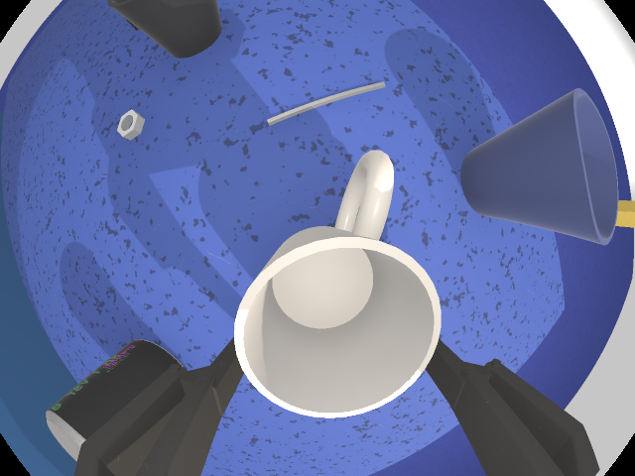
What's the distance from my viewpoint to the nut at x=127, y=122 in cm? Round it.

12 centimetres

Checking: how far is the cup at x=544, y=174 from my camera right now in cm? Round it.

7 centimetres

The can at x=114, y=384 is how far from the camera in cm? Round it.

8 centimetres

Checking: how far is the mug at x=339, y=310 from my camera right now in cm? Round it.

14 centimetres

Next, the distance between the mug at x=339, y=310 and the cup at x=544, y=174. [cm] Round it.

14 centimetres

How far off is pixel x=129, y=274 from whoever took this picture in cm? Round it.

13 centimetres

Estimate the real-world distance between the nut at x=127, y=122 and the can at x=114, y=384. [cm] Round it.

18 centimetres

